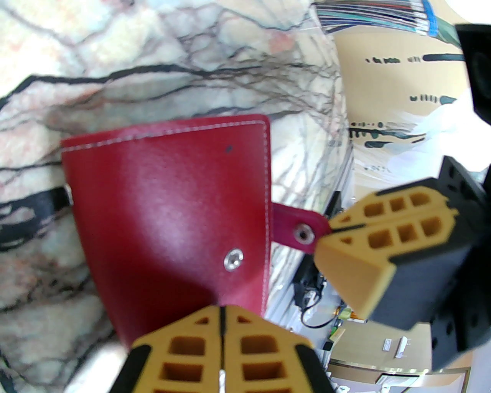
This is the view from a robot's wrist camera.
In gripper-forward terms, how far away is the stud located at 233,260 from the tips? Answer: About 1.0 centimetres, forward only.
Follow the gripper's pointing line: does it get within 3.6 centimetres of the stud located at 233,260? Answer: yes
